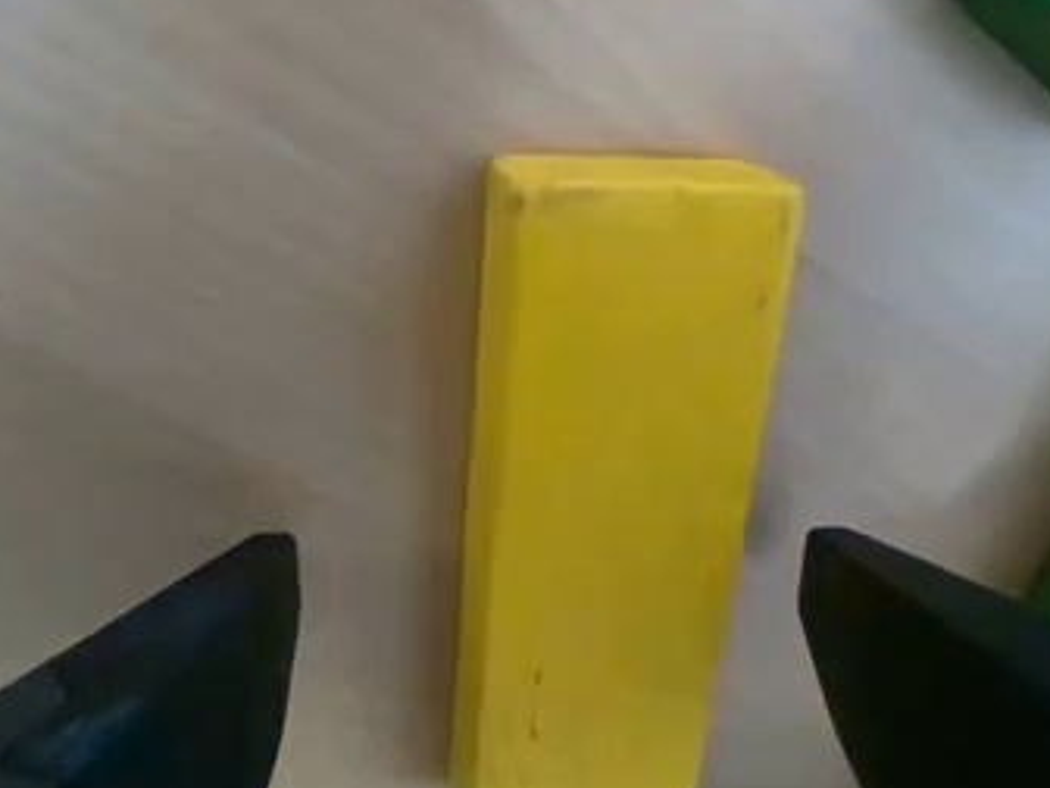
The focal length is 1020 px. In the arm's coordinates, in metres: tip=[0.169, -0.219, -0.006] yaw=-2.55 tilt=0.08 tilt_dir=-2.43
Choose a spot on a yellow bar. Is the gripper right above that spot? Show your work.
Yellow bar: pixel (614, 501)
Where the gripper would land: (536, 585)
Gap right in the picture ≈ 0.004 m
Gap up in the picture ≈ 0.015 m
Picture right, in the arm's axes = (cos(yaw), sin(yaw)) = (cos(-2.55), sin(-2.55)) = (-0.830, -0.558)
Picture up, in the arm's axes = (-sin(yaw), cos(yaw)) = (0.558, -0.830)
Move = gap right * picture right + gap up * picture up = 0.004 * (-0.830, -0.558) + 0.015 * (0.558, -0.830) = (0.005, -0.015) m
New position = tip + move = (0.169, -0.219) + (0.005, -0.015) = (0.174, -0.234) m
Distance to move = sqrt(0.005^2 + (-0.015)^2) = 0.016 m
Lined up (within 0.02 m)? 0.016 < 0.02, so yes
